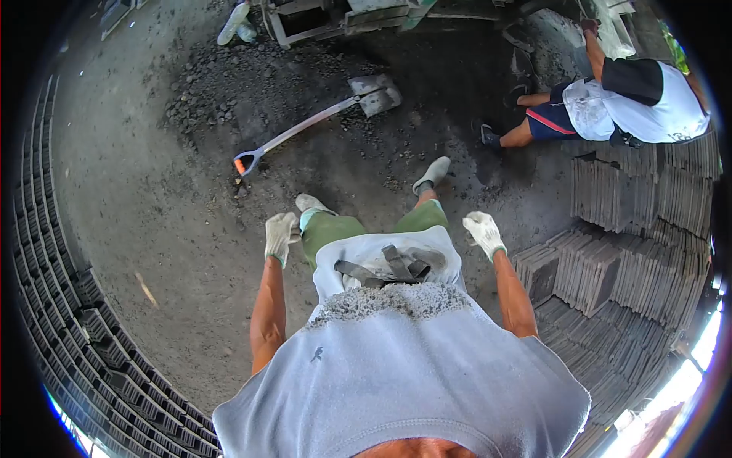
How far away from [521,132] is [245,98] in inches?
54.50

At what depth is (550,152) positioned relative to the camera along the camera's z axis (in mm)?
1213

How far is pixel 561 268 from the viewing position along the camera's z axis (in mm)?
1248

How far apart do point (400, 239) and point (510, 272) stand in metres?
0.262

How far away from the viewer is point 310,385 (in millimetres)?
183

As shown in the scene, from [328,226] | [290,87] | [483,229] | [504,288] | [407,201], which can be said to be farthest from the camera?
[407,201]

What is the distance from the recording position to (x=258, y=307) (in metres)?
0.397

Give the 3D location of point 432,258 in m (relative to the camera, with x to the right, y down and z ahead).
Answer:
(0.106, 0.045, 0.392)

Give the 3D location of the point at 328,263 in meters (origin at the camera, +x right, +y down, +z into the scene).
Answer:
(-0.088, 0.063, 0.479)

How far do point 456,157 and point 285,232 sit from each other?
107.7cm

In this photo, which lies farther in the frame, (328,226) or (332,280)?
(328,226)

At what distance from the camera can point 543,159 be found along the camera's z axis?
1.249m

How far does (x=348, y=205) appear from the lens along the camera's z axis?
1.221 meters

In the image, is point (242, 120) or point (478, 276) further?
point (478, 276)

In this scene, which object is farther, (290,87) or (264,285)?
(290,87)

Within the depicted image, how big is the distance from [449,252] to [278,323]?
0.352 metres

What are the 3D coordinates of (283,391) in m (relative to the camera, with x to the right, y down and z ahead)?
(-0.089, 0.161, 0.185)

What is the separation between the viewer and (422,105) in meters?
1.128

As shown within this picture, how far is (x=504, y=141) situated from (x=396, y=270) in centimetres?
112.1

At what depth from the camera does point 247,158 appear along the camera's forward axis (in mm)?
1028

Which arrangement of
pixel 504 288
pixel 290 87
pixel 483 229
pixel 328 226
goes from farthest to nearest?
pixel 290 87 → pixel 328 226 → pixel 483 229 → pixel 504 288

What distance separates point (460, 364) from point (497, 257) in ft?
1.277

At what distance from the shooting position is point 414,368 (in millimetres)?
183
